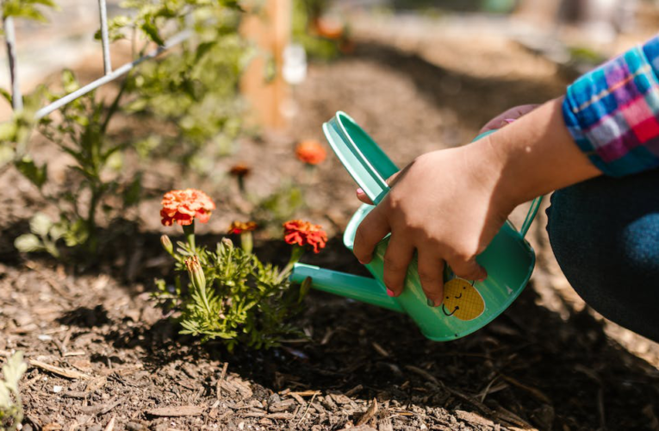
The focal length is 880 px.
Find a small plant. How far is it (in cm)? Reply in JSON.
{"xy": [230, 281], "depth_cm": 63.5}
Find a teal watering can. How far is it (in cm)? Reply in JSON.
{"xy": [413, 299], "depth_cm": 61.8}
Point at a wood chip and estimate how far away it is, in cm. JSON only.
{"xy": [59, 371], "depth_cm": 63.2}
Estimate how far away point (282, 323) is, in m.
0.658
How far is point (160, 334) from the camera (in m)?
0.681
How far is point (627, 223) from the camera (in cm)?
54.3
